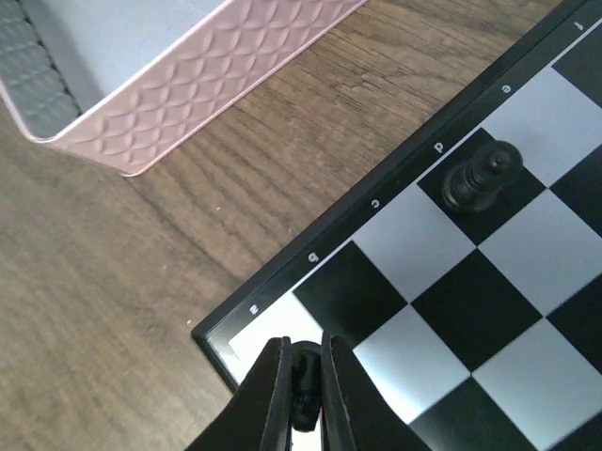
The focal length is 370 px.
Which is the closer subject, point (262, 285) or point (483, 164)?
point (483, 164)

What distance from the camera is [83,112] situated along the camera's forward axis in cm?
18.9

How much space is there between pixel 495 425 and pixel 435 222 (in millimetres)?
73

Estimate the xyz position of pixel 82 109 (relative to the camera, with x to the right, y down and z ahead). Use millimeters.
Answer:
(-113, -61, 190)

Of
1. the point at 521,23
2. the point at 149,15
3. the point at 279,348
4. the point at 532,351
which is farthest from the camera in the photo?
the point at 149,15

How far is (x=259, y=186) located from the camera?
169 millimetres

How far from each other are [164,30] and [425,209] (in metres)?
0.16

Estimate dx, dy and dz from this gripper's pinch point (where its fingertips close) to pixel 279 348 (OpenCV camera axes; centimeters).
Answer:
(-0.6, -0.7, -1.3)

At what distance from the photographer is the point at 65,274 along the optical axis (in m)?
0.19

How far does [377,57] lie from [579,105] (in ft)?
0.26

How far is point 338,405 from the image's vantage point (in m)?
0.06

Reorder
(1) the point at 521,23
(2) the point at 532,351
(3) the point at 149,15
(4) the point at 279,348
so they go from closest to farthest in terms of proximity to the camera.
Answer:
(4) the point at 279,348, (2) the point at 532,351, (1) the point at 521,23, (3) the point at 149,15

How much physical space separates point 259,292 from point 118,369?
88 mm

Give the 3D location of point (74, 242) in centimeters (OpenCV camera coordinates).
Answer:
(-11.6, 0.9, 18.8)

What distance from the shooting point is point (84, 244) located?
18.7 cm

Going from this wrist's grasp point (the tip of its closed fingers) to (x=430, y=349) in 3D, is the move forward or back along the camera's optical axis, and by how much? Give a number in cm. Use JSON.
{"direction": "forward", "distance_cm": 3.6}

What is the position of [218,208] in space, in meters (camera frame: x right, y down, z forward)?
(-0.038, -0.008, 0.172)

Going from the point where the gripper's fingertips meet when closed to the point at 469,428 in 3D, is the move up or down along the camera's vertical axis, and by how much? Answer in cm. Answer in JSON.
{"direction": "down", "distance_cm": 3.6}

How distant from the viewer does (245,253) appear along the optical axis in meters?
0.17

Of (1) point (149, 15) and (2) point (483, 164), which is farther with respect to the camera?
(1) point (149, 15)

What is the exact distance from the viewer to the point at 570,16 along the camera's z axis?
0.13 m

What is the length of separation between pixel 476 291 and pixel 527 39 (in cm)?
9.5

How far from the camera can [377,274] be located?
138mm

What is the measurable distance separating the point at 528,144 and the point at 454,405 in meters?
0.10

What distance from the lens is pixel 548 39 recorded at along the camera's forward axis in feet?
0.43

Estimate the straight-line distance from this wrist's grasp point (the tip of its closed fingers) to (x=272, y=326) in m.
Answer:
0.05

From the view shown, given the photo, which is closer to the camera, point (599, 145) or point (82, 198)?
point (599, 145)
